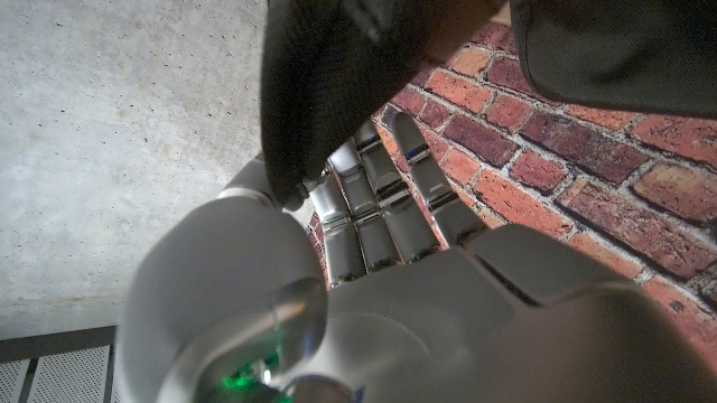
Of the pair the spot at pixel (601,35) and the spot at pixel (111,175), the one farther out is the spot at pixel (111,175).
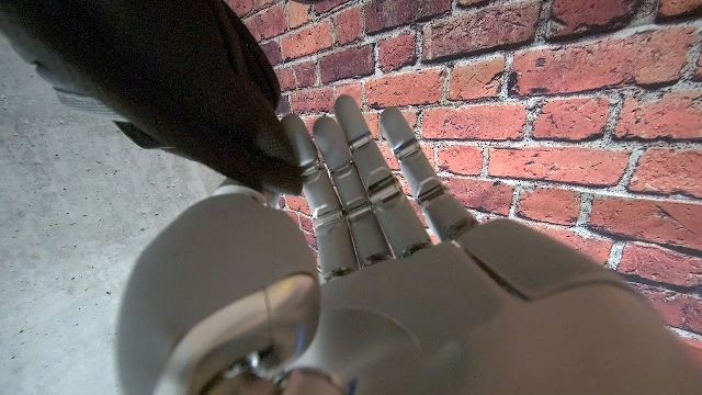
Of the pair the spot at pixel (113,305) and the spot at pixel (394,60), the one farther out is the spot at pixel (113,305).
